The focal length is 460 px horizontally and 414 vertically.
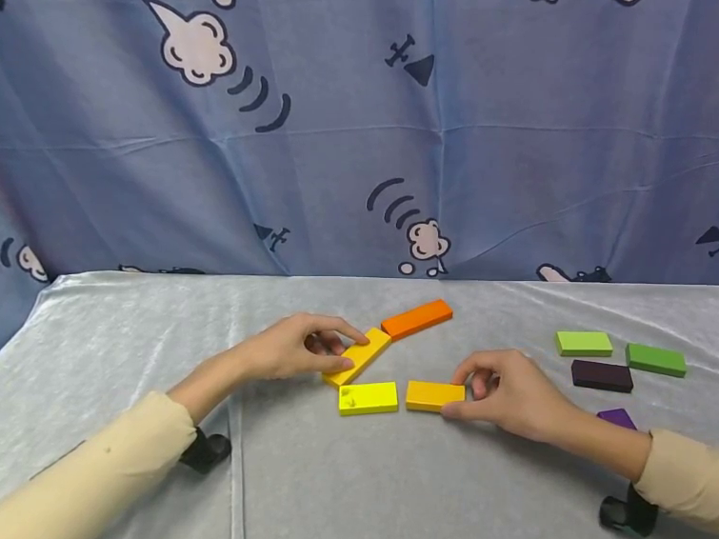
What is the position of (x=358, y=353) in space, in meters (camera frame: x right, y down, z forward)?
(0.000, 0.107, 0.537)

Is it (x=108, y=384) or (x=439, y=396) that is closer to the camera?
(x=439, y=396)

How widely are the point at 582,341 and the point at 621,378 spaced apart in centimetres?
6.3

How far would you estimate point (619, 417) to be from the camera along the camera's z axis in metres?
0.450

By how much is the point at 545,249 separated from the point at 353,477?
0.386 meters

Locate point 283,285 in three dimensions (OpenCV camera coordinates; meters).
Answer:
(-0.104, 0.023, 0.657)

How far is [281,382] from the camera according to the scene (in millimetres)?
526

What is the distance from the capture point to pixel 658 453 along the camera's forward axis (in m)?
0.322

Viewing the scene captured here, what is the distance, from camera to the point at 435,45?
449 mm

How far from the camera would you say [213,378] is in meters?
0.420

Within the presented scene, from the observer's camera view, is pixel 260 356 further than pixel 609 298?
No

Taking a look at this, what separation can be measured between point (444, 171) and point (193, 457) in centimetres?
40.3

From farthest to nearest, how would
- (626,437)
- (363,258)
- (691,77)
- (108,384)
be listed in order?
(363,258) → (108,384) → (691,77) → (626,437)

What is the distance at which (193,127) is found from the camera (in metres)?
0.530

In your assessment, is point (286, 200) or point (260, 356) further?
point (286, 200)

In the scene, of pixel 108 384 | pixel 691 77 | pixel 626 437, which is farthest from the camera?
pixel 108 384

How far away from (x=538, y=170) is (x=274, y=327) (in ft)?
1.208

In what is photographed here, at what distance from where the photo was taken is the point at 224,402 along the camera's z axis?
51.5cm

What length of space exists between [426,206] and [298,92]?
21.3 centimetres

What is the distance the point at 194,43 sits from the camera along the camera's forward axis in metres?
0.473

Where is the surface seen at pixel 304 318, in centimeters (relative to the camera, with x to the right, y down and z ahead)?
(-5.7, 5.8, 50.4)

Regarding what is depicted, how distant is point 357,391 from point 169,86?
16.15 inches

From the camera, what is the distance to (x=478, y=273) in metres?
0.625
